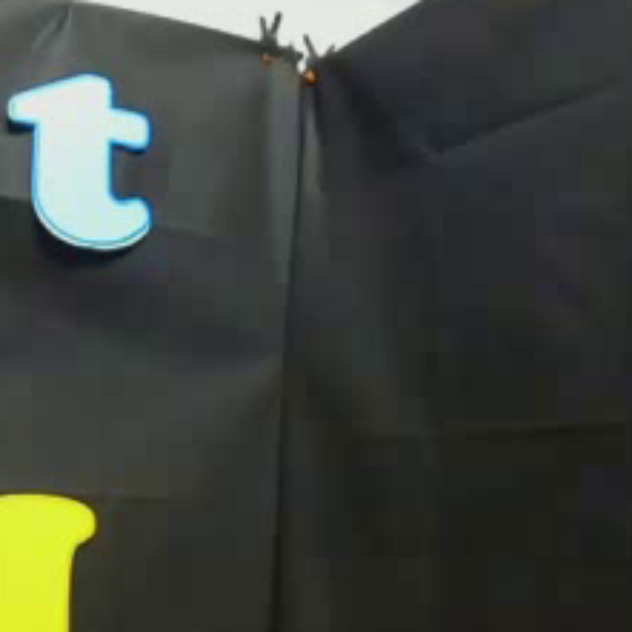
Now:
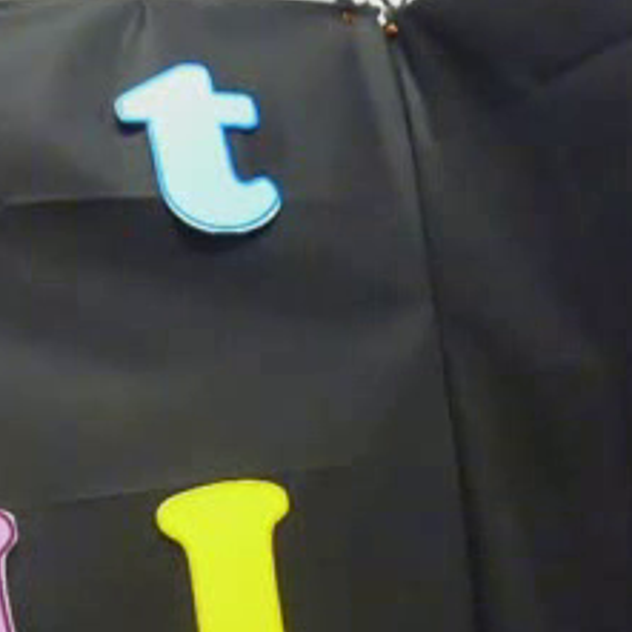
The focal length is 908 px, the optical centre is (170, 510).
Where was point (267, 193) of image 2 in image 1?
[139, 215]
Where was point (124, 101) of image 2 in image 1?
[18, 101]
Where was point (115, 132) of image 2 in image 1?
[1, 130]
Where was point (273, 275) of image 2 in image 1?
[127, 299]
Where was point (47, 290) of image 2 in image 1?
out of view
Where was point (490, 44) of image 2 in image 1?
[398, 104]
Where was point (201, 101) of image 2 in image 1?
[95, 114]
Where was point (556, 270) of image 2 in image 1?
[409, 334]
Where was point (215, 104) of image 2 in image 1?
[109, 119]
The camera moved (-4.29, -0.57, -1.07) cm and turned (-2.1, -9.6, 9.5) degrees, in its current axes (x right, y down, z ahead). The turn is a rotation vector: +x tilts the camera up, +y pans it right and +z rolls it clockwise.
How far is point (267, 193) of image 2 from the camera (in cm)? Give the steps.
In image 1: (139, 215)
Lens distortion: too large to triangulate
Depth: about 93.1 cm
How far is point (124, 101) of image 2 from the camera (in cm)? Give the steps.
In image 1: (18, 101)
Lens distortion: too large to triangulate
Depth: about 89.5 cm
